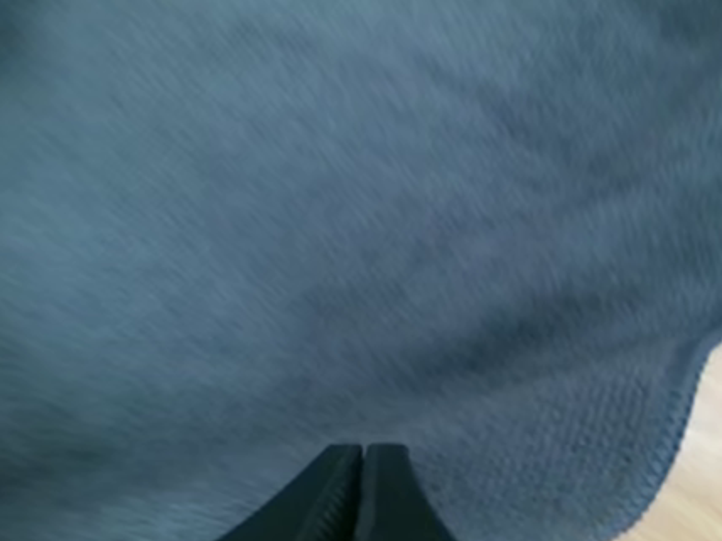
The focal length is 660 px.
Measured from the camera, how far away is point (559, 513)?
0.141m

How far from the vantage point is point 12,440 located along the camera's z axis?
163 millimetres

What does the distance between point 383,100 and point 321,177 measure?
0.092 ft

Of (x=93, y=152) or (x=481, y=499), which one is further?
(x=93, y=152)

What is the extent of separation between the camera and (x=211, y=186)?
0.174 m

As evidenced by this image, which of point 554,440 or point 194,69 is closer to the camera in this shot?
point 554,440

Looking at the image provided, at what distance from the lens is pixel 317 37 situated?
18.5cm

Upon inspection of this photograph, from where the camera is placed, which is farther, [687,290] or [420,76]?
[420,76]

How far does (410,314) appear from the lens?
16.7cm

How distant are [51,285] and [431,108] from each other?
0.106 metres

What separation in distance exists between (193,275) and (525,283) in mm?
84

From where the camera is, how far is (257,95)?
18.0cm

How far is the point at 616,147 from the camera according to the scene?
17.2 cm

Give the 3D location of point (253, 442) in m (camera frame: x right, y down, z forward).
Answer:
(-0.026, 0.042, 0.162)

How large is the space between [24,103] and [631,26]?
166 mm

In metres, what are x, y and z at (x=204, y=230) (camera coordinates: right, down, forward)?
(-0.039, -0.010, 0.172)

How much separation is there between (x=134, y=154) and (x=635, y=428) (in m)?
0.140

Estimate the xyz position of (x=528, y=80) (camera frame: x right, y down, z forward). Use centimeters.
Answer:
(4.7, -5.3, 18.1)

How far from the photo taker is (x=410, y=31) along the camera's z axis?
18.6 centimetres

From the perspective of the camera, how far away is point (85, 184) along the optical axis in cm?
17.4

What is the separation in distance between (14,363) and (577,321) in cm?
13.9
